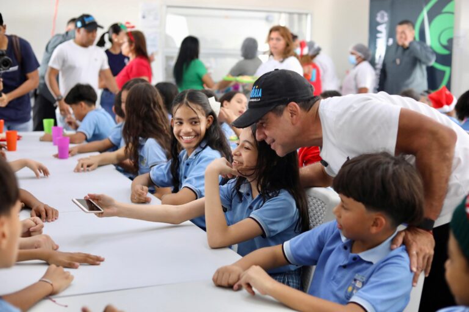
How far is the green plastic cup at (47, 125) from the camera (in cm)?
439.5
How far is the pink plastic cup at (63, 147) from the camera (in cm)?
335.2
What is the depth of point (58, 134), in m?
4.023
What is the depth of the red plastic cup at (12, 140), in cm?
363.5
